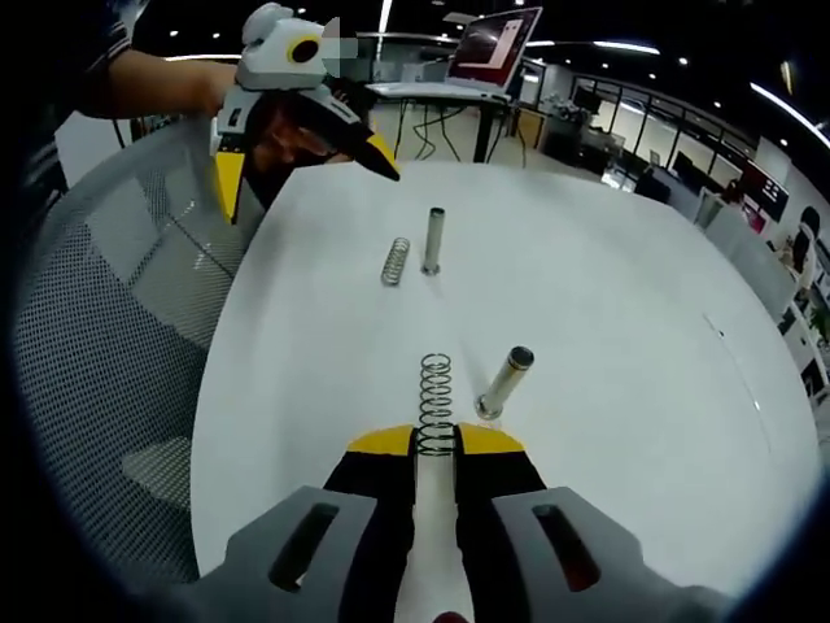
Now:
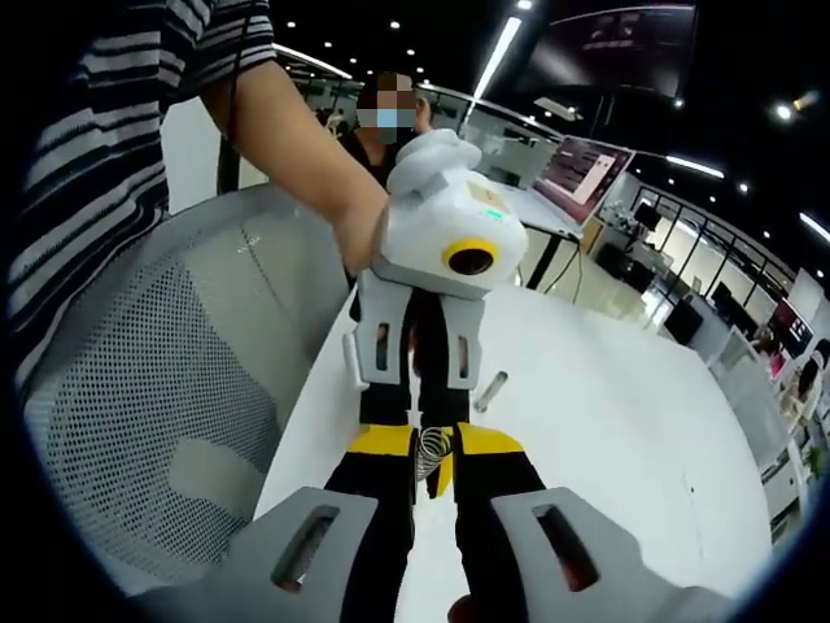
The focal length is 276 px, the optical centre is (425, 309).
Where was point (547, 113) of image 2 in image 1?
[459, 26]
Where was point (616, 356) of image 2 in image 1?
[586, 205]
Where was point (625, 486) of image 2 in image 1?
[648, 329]
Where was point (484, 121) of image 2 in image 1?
[397, 53]
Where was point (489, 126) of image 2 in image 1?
[404, 56]
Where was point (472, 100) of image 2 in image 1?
[378, 35]
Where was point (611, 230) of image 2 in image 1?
[553, 120]
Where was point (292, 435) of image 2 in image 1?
[214, 362]
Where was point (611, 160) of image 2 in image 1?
[518, 22]
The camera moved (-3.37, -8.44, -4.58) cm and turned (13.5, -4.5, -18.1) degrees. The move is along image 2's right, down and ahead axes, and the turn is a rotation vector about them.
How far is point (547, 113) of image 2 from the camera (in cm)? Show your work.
Match in image 1: (459, 26)
Lens distortion: too large to triangulate
Estimated depth ≈ 390.2 cm
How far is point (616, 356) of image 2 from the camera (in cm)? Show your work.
Match in image 1: (586, 205)
Lens distortion: too large to triangulate
Estimated depth ≈ 46.8 cm
